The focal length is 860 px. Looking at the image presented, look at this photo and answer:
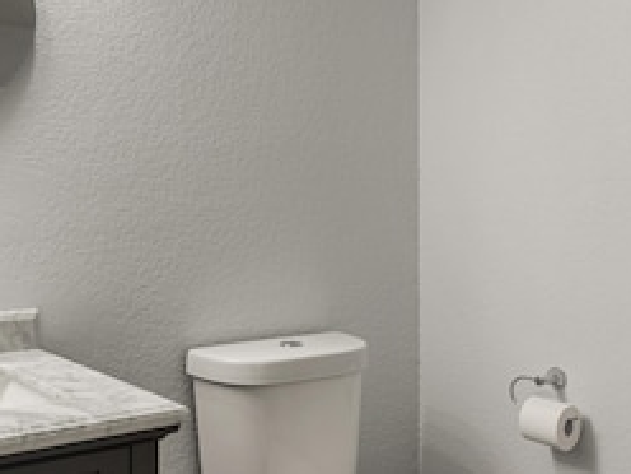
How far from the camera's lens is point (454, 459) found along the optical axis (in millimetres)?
2392

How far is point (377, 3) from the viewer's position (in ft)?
7.74

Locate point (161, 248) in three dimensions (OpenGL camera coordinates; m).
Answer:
(-0.35, -0.03, -1.92)

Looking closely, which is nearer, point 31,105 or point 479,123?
point 31,105

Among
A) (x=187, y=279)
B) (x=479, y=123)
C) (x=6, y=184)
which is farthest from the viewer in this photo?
(x=479, y=123)

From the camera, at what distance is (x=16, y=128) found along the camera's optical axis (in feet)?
5.50

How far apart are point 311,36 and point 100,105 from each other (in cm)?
64

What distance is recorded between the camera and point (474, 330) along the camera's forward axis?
2.34 metres

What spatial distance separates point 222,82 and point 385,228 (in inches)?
25.3

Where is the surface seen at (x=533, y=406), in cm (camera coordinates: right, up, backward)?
(49, -39, -207)

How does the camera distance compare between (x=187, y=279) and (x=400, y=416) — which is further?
(x=400, y=416)

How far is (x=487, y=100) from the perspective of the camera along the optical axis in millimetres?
2307

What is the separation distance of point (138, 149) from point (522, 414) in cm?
108

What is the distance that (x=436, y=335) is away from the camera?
2438 mm

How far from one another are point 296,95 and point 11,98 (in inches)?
30.0

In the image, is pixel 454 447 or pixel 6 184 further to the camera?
pixel 454 447

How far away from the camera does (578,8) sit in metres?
2.12

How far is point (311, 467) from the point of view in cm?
190

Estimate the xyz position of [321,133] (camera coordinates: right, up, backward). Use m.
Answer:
(0.01, 0.26, -2.23)

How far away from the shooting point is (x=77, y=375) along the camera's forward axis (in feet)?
4.86

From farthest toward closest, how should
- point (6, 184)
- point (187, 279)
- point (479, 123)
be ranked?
point (479, 123)
point (187, 279)
point (6, 184)

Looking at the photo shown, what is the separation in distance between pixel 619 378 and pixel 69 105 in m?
1.36

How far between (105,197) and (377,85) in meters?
0.88
